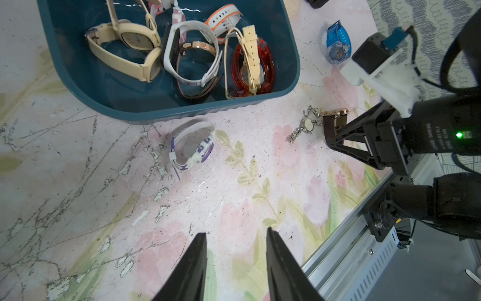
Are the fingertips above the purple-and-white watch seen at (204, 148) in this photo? no
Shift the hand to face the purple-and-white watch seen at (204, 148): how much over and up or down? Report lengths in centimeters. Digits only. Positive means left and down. 3.6, -0.1
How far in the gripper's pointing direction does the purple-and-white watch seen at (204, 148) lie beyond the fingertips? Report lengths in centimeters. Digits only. 10.5
